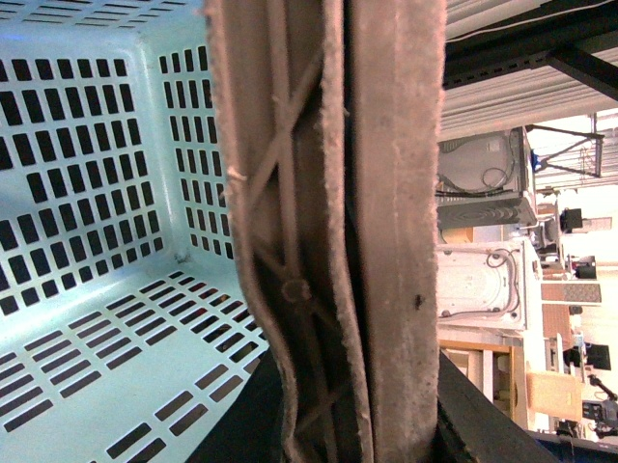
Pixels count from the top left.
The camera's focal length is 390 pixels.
I want to know how far the spot at pixel x=189, y=43 is from the camera. Report lengths in inches.
11.0 inches

From where this photo was taken, how far away is the spot at pixel x=18, y=179 in inches?
10.4 inches

Going by depth from the camera, is the spot at pixel x=226, y=279 the nearer one relative to the spot at pixel x=78, y=173? Yes or no?
No

What's the depth of the spot at pixel x=322, y=228 in this frame in inches?
3.0 inches

Of the spot at pixel x=146, y=356 and the spot at pixel x=174, y=262, which sits deeper in the scene?
The spot at pixel x=174, y=262

